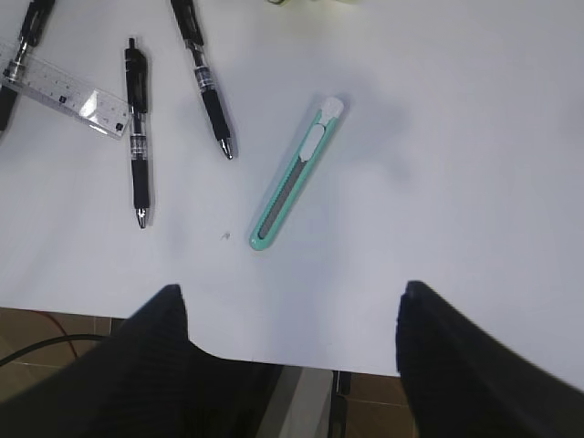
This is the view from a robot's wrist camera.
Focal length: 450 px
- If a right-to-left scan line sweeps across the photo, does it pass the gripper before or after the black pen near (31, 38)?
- Before.
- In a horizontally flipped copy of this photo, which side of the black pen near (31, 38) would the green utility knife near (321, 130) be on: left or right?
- Left.
